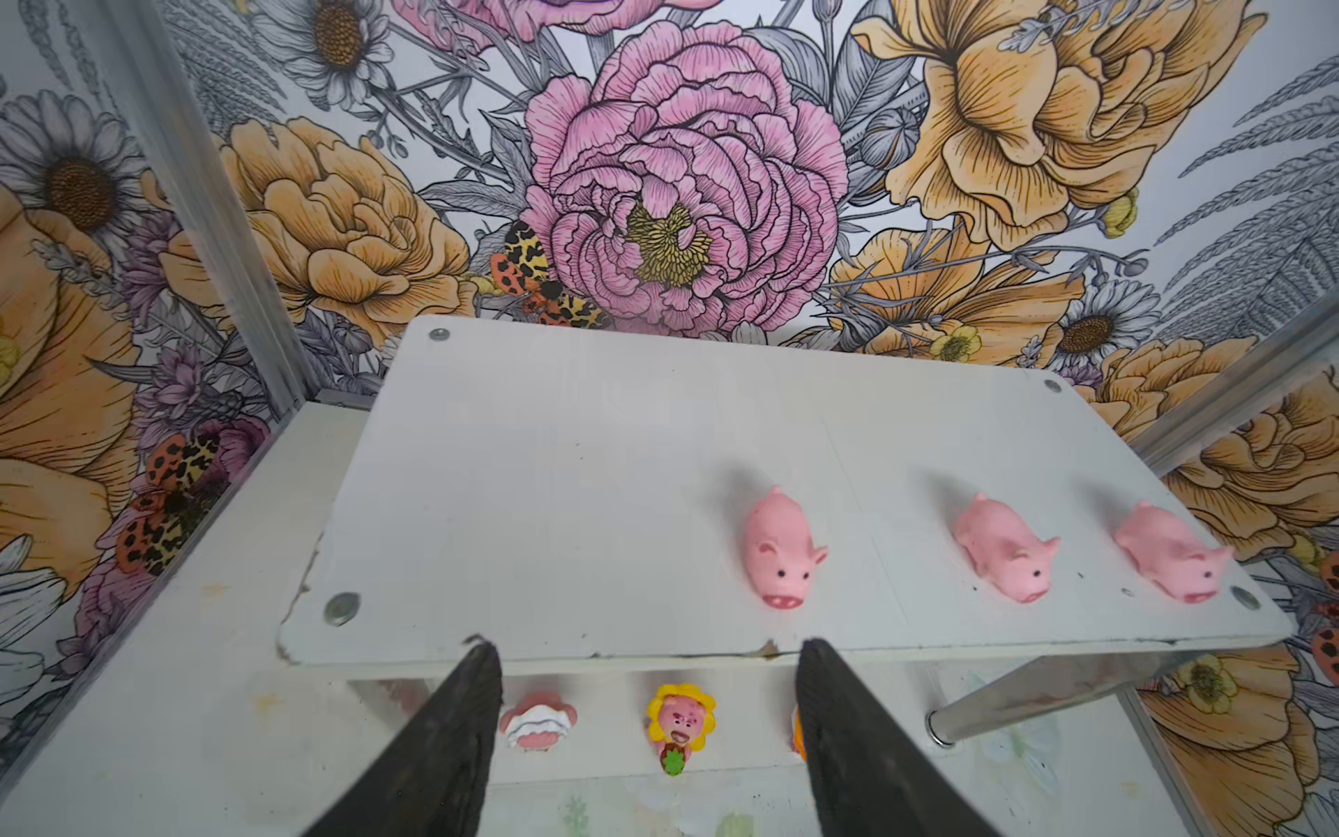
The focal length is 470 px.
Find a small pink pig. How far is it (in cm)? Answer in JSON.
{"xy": [783, 556], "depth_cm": 20.4}
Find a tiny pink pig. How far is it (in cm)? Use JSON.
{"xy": [1174, 559], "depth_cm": 24.8}
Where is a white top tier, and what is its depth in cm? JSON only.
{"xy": [565, 466], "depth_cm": 24.5}
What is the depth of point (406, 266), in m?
0.56
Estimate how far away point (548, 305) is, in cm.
58.1
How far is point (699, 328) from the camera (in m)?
0.59
